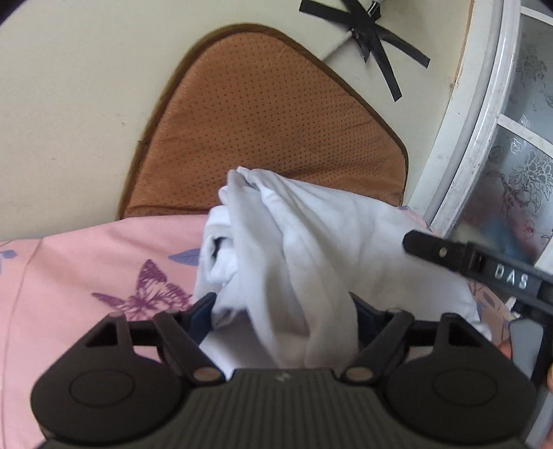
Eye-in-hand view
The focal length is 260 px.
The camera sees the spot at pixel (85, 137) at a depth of 168 millimeters.
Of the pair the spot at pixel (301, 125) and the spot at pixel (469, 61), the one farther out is the spot at pixel (469, 61).
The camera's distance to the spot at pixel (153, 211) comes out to 232 millimeters.
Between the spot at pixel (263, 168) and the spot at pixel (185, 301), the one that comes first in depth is the spot at pixel (185, 301).
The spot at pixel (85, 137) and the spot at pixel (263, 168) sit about 185 millimeters from each other.
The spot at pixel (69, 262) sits 161 millimeters from the camera.
